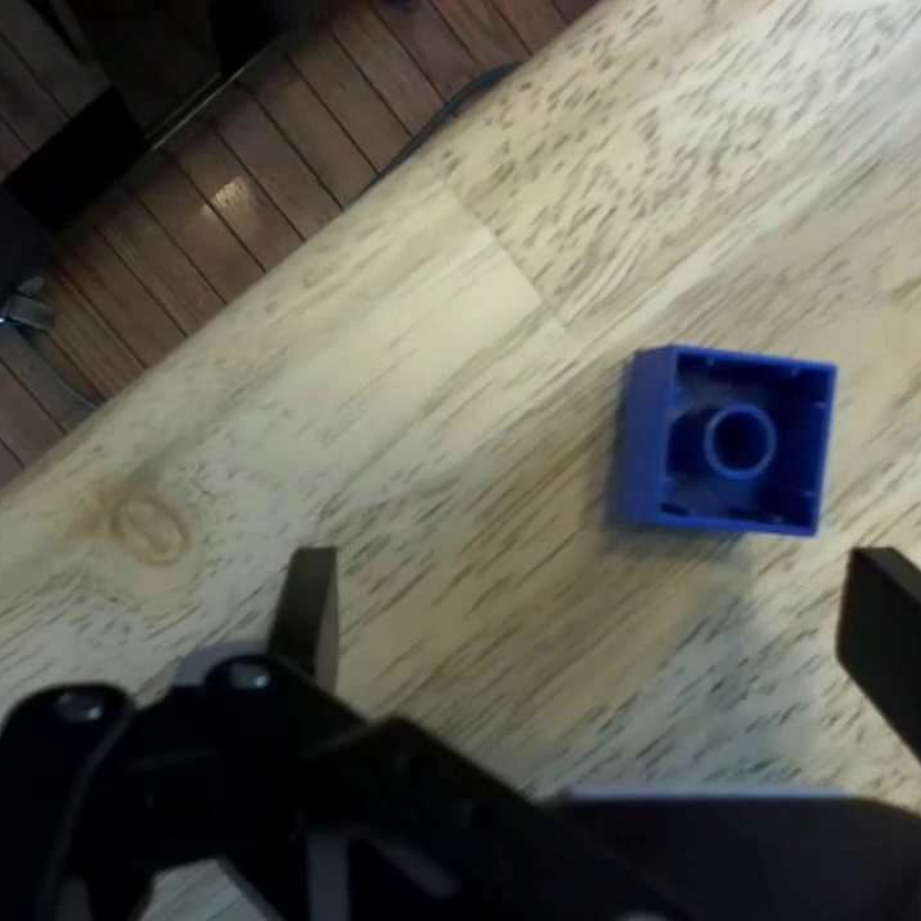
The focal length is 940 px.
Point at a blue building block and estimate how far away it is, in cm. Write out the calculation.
Location: (725, 417)
Edge pixels: (622, 431), (825, 453)
Size in pixels = √((825 − 622)² + (453 − 431)²) = 204 px
True size ≈ 3.5 cm
Depth = focal length × true size ÷ size in pixels = 940 × 3.5 ÷ 204 = 16.1 cm
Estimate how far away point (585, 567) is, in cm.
18.7
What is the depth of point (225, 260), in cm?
107.8
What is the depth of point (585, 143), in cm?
18.0
